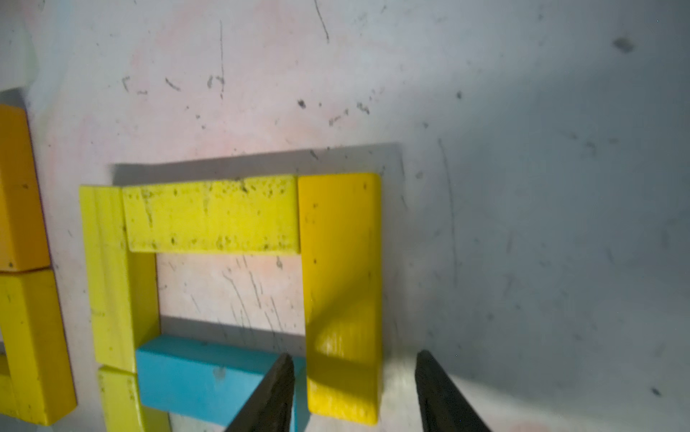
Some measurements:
- which farther the yellow block at pixel (339, 280) vs the teal block at pixel (208, 373): the teal block
- dist the yellow block at pixel (339, 280) to the teal block at pixel (208, 373): 3 in
